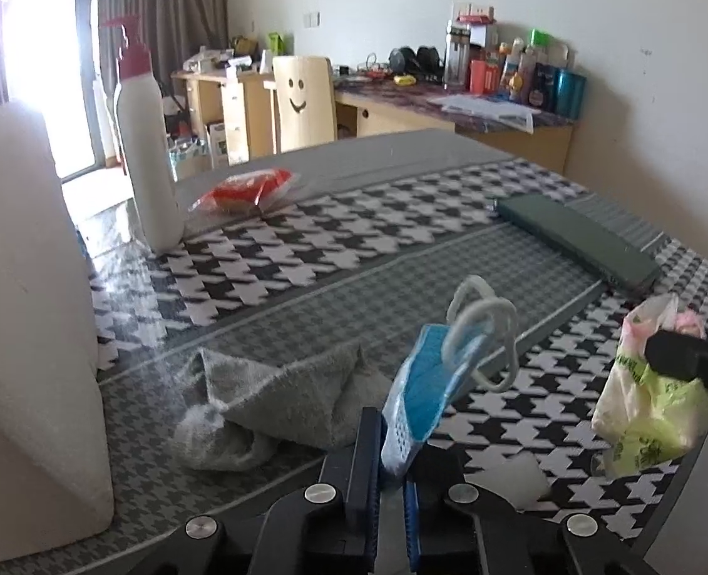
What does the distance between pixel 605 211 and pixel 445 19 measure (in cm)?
122.2

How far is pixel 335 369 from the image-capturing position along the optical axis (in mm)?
152

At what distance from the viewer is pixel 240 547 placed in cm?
6.3

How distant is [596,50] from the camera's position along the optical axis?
795mm

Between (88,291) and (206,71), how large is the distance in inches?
101.48

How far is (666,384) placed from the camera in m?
0.113

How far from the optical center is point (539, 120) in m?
0.808

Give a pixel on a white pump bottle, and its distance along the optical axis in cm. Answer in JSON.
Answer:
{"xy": [146, 152], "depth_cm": 24.6}

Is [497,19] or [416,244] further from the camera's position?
[497,19]

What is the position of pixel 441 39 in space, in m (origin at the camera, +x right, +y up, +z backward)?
(0.306, 0.964, -1.234)

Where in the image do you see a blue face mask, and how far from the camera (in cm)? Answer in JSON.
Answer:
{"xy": [427, 378], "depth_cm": 8.3}

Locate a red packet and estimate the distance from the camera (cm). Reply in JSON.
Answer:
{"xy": [246, 190], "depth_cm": 33.3}

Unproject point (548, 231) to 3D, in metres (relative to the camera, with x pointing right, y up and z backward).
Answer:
(0.165, 0.051, -0.299)

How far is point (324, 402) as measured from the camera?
0.459ft

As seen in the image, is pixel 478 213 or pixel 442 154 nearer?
pixel 478 213

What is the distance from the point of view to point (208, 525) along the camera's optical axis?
0.065 m

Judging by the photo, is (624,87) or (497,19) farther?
(497,19)

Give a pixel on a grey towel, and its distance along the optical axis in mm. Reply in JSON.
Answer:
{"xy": [287, 403], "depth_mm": 135}

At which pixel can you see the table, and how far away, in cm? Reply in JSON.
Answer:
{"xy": [543, 384], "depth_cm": 18.6}

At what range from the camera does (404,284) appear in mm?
255

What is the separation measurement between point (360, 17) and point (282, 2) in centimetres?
92.0

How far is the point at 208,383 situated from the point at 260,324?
6.6 cm
